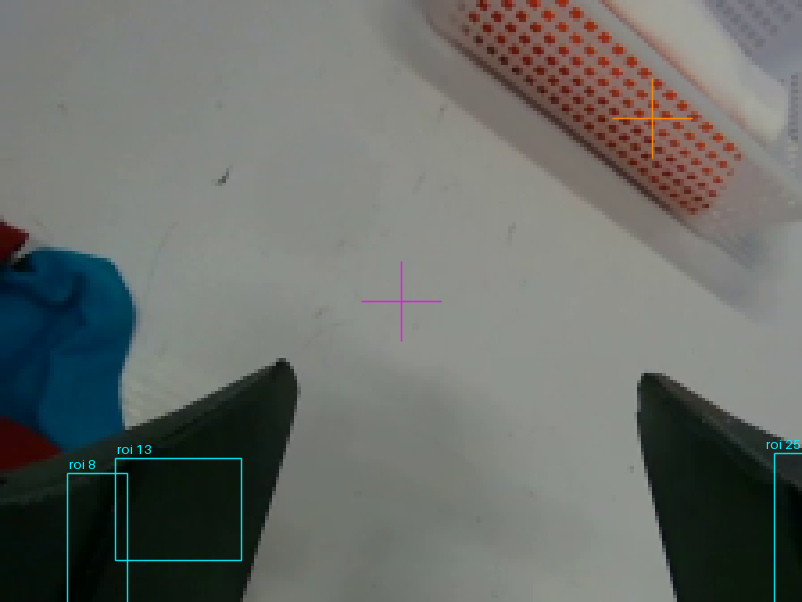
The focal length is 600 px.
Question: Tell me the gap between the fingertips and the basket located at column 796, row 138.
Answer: Around 0.433 m

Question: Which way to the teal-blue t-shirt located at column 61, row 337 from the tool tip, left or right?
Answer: Left

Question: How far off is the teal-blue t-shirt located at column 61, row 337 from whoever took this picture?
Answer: Around 0.221 m

